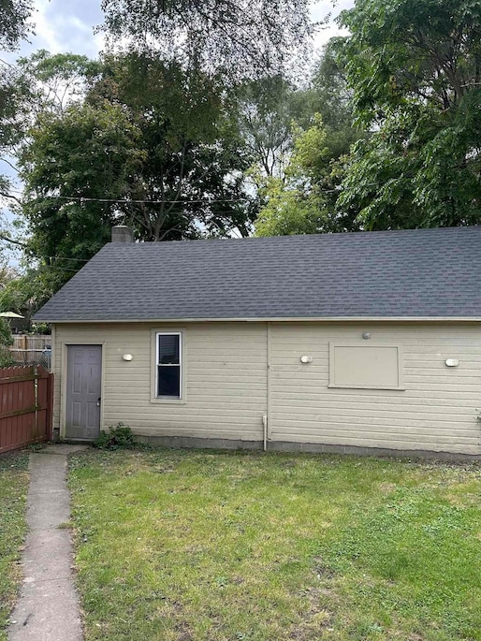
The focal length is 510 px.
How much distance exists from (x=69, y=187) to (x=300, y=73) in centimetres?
1598

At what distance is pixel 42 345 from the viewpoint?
22511mm

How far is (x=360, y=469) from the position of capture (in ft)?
26.3

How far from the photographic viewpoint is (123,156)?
71.1 ft

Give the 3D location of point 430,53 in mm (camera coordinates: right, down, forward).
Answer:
(4478, -6272, 11819)

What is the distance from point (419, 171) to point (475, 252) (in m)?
3.93

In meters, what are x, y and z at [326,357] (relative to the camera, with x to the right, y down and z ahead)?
(1.58, 0.69, 9.44)

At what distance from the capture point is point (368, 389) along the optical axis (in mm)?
9129

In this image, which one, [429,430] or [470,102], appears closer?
[429,430]

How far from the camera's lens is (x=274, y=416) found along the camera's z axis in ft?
31.6

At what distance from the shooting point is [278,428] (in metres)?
9.61

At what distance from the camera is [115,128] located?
21.0 metres

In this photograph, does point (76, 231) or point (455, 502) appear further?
point (76, 231)

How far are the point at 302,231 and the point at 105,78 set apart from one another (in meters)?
12.4

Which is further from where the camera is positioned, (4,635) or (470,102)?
(470,102)

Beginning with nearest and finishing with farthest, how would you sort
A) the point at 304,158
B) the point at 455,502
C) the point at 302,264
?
the point at 455,502 < the point at 302,264 < the point at 304,158

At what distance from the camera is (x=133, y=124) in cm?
2177

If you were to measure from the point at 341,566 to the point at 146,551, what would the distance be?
1766mm

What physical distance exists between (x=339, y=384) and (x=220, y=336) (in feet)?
8.08

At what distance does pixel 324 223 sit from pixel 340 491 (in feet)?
45.9

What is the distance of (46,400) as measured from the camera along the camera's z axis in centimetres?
1031

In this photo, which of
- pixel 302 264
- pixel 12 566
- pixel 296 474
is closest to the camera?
pixel 12 566

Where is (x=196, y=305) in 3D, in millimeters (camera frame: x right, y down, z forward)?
(-885, -303, 10278)
